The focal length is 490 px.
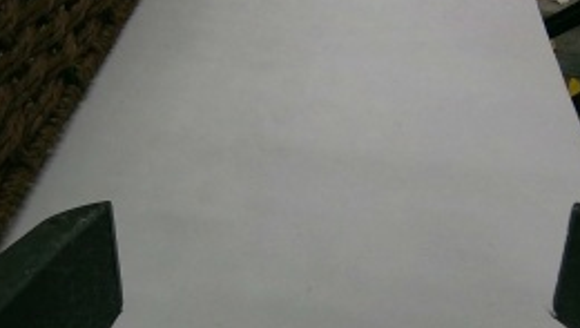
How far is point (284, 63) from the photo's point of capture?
0.209 meters

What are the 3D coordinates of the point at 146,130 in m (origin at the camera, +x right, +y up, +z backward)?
(-0.053, 0.012, -0.180)

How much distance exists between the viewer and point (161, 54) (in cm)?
21.1

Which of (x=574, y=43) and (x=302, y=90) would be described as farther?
(x=574, y=43)

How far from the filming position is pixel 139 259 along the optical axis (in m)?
0.144

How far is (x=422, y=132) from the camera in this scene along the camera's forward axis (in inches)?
7.24

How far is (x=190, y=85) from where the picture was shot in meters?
0.197

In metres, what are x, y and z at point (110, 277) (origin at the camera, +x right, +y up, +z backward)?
(-0.031, -0.020, -0.084)

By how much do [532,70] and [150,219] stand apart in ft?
0.562

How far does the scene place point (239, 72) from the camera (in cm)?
20.4

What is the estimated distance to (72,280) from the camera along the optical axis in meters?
0.072

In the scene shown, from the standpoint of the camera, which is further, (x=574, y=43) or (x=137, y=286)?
(x=574, y=43)

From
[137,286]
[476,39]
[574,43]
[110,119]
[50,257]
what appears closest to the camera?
[50,257]

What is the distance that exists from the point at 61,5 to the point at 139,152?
0.057m

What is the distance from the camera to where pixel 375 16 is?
0.235 m

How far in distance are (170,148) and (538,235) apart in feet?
0.419

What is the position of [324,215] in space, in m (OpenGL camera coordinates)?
(0.011, -0.017, -0.157)

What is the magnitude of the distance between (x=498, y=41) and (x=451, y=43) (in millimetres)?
23

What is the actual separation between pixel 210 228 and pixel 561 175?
125 mm

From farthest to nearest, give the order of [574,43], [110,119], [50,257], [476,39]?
[574,43] > [476,39] > [110,119] > [50,257]

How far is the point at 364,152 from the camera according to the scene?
176 millimetres
